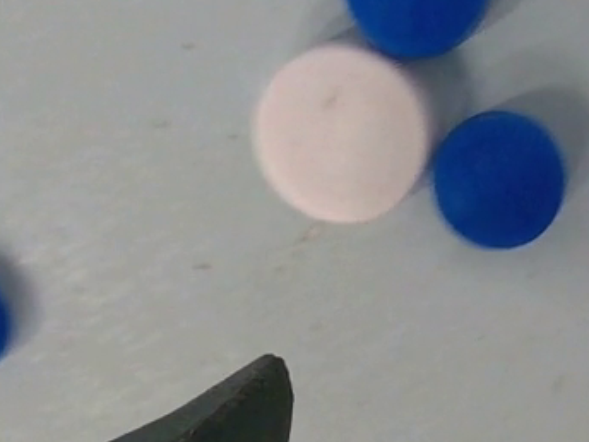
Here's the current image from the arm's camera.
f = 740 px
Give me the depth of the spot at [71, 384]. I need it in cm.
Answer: The camera is 22 cm from the spot at [71, 384].
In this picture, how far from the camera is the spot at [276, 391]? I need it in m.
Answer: Estimated at 0.14 m.
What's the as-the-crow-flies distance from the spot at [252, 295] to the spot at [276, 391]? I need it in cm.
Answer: 5 cm
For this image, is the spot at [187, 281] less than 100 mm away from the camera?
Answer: no
